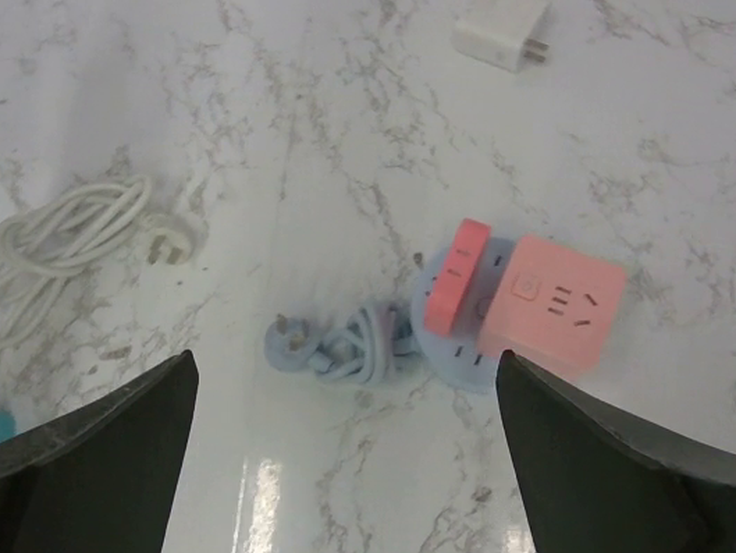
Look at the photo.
**Question:** If someone viewed this photo upside down, would the pink socket cube at (550, 304) look higher than the white adapter at (501, 25) to them? Format: JSON
**Answer:** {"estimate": "yes"}

**Question:** If an editor dragged the two together until they overlapped, respecting occlusion by depth, which of the pink socket cube at (550, 304) or the white adapter at (501, 25) would get covered? Format: JSON
**Answer:** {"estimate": "the white adapter"}

**Question:** Pulled directly away from the camera, would the white adapter at (501, 25) lead the way ahead of the pink socket cube at (550, 304)? Format: JSON
**Answer:** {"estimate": "yes"}

**Question:** Suppose two grippers wait at opposite side edges of the image. Which one, right or left, has the shorter reach to the pink socket cube at (550, 304)? Format: JSON
**Answer:** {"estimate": "right"}

